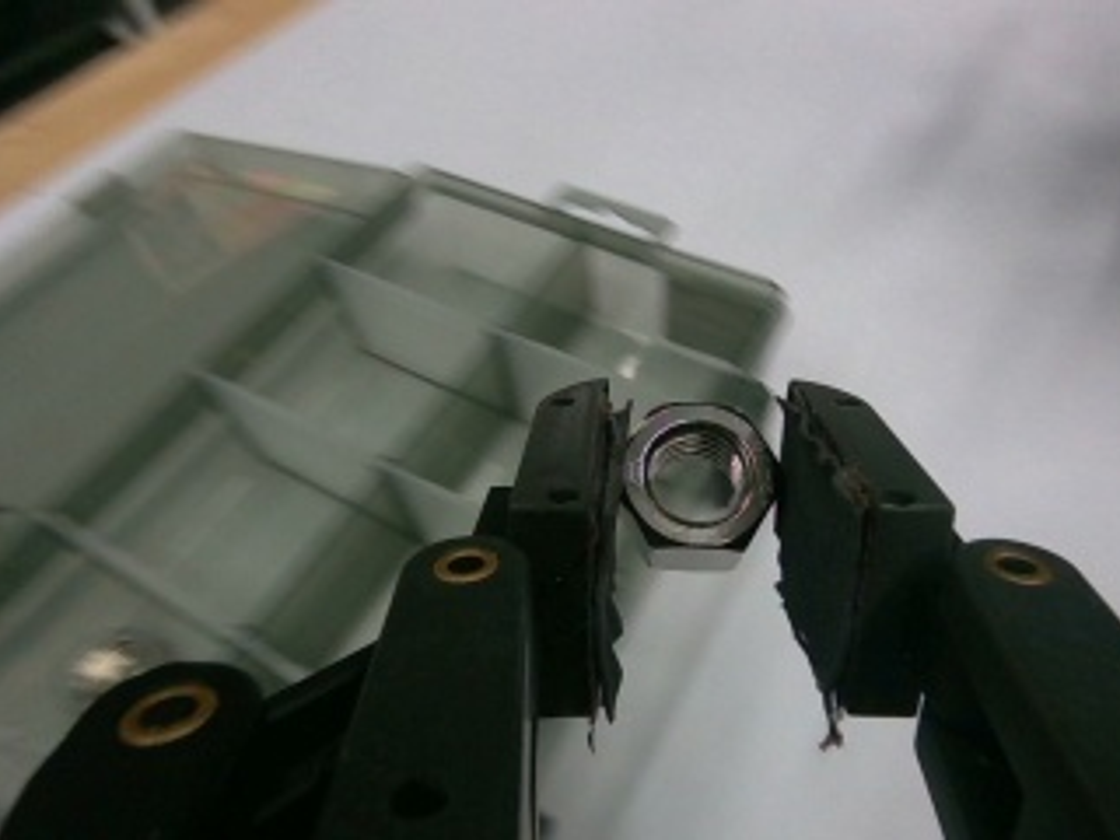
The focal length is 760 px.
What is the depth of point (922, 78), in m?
0.340
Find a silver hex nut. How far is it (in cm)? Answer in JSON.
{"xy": [701, 463], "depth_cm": 9.2}
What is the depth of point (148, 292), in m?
0.272
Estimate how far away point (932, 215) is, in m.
0.288
